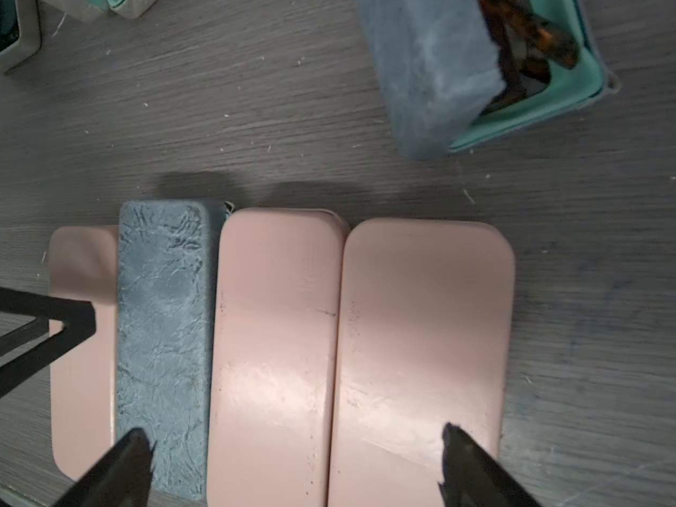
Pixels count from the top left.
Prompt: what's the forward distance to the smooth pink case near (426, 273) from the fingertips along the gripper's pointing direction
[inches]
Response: Around 2.5 inches forward.

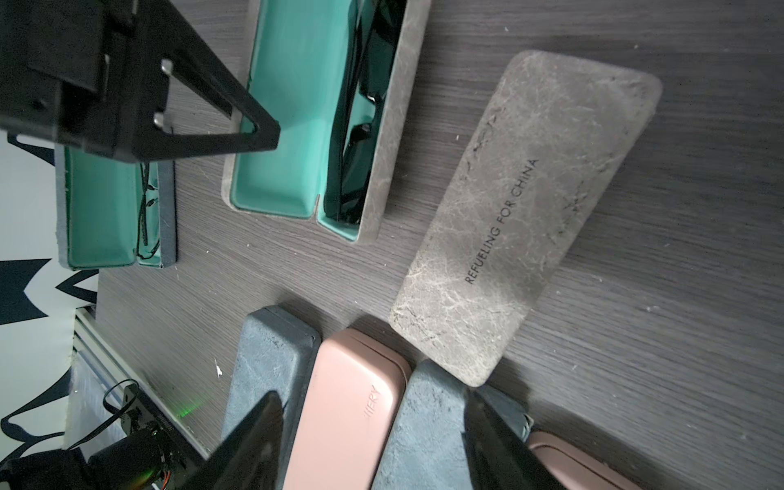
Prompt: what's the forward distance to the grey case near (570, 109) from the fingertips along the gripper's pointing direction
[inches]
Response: Around 3.1 inches forward.

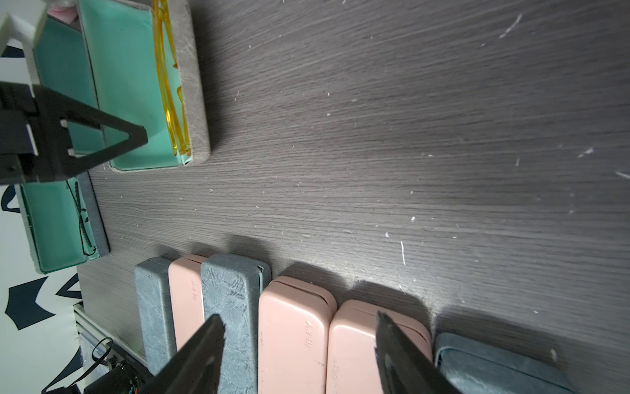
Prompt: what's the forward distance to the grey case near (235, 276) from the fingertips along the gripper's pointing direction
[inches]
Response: Around 3.7 inches forward.

